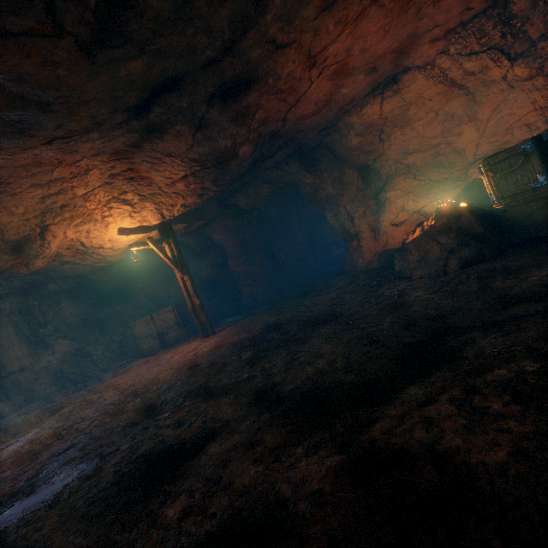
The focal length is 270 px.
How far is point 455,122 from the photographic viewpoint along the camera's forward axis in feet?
27.2

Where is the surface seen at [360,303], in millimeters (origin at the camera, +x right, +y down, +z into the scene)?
(1914, 657, 6094)

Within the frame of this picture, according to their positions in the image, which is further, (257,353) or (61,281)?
(61,281)

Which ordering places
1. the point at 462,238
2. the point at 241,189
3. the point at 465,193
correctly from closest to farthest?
the point at 462,238
the point at 465,193
the point at 241,189

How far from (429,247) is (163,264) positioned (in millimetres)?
14246

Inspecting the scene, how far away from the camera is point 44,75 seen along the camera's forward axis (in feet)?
11.1

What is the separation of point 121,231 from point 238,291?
7539mm

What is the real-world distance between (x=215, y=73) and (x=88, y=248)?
8.26 m

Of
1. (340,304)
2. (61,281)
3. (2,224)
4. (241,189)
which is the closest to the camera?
(340,304)

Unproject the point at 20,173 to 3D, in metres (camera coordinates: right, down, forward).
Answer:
(-5.48, -2.17, 5.92)

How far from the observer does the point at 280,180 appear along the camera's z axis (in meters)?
11.3

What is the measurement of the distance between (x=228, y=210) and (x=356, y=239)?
6.20 m

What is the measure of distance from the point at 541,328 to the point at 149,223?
34.0ft

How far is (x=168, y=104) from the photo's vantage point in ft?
16.8

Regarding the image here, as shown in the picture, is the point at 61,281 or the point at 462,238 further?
the point at 61,281

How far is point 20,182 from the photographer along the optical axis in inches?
242

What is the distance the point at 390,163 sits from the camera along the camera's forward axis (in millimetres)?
9789

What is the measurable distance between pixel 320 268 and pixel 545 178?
16.3m

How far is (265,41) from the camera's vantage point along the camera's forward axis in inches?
179

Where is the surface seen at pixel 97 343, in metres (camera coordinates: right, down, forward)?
(-9.71, 3.83, 15.05)

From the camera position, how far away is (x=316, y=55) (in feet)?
17.2

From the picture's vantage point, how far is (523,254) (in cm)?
455

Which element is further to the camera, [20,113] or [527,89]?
[527,89]
